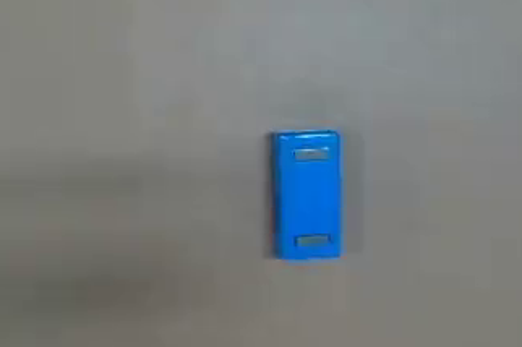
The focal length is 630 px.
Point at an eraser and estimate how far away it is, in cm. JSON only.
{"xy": [307, 197], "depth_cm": 52.2}
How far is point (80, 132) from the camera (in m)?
0.533
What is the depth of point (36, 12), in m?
0.514
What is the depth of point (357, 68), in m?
0.535
